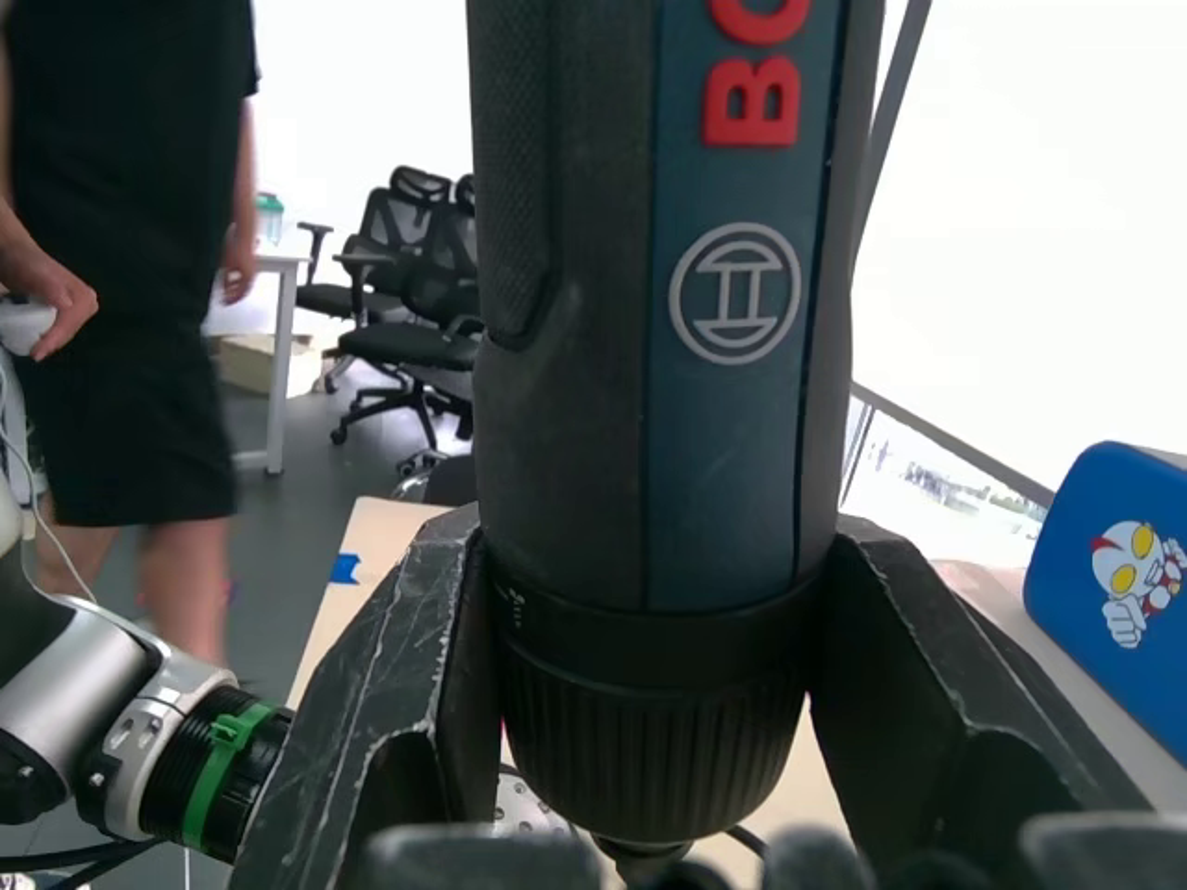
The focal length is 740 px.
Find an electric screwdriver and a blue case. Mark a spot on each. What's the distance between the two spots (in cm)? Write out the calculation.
Electric screwdriver: at (670, 147), depth ≈ 5.7 cm
Blue case: at (1102, 588), depth ≈ 61.2 cm
Gap in the image plane ≈ 44.2 cm
Depth gap = 61.2 - 5.7 = 55.5 cm
Total distance = √(gap in the image plane² + depth gap²) = √(44.2² + 55.5²) = 70.9 cm
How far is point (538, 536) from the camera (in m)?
0.070
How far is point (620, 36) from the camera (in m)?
0.055
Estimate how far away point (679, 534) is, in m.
0.066
